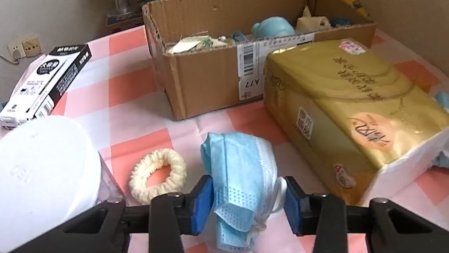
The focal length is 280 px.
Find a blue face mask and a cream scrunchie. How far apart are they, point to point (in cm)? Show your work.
Blue face mask: pixel (240, 162), depth ≈ 14.2 cm
Cream scrunchie: pixel (154, 161), depth ≈ 20.0 cm
Difference in the image plane ≈ 6.8 cm
Depth difference = 20.0 - 14.2 = 5.8 cm
Total distance = sqrt(difference in the image plane^2 + depth difference^2) = sqrt(6.8^2 + 5.8^2) = 8.9 cm
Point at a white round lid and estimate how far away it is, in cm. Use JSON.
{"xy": [39, 177], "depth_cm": 11.5}
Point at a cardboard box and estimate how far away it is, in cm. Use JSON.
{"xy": [209, 79], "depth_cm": 22.5}
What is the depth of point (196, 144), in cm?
22.6
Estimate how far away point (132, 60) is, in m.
0.326
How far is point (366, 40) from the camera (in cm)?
27.2
